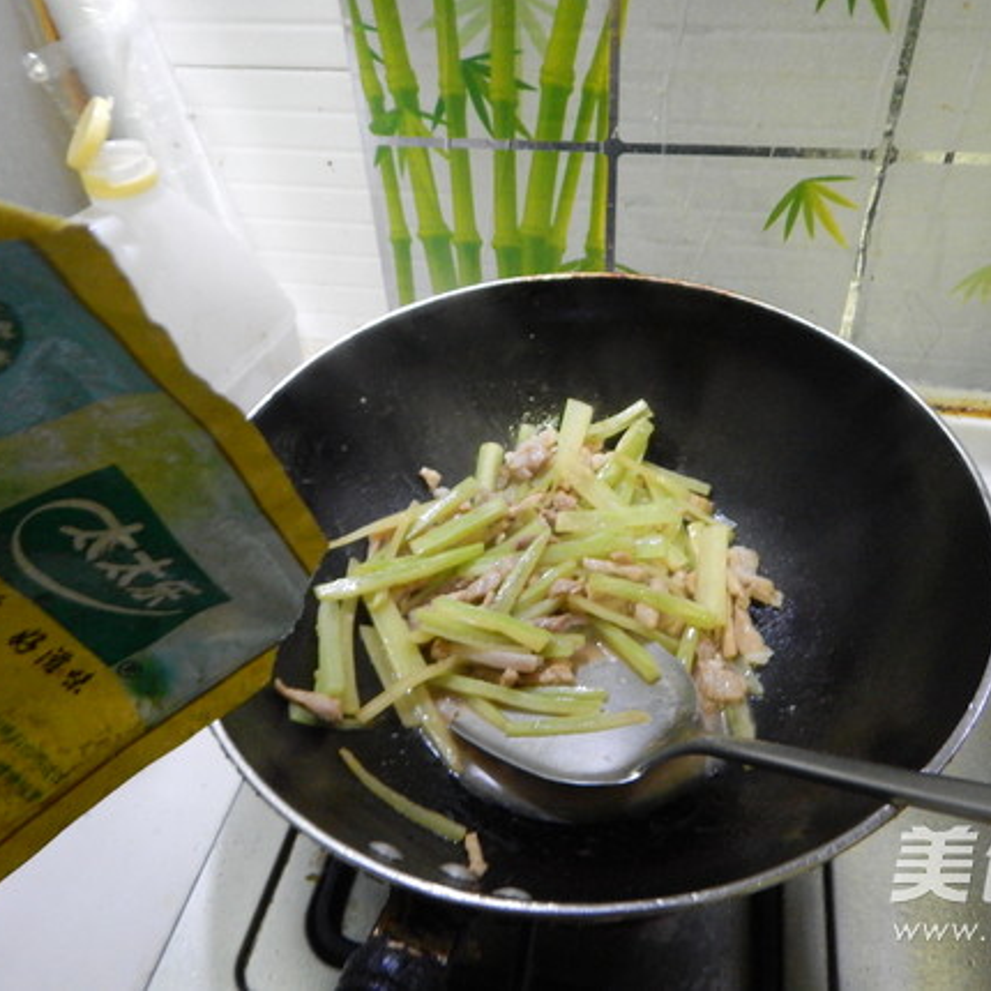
The maximum extent of the stir-fried food in wok is roughly 19.9 centimetres.
The real-world length of the green vegetable strip located at (409,667) comes to approximately 7.4 centimetres.
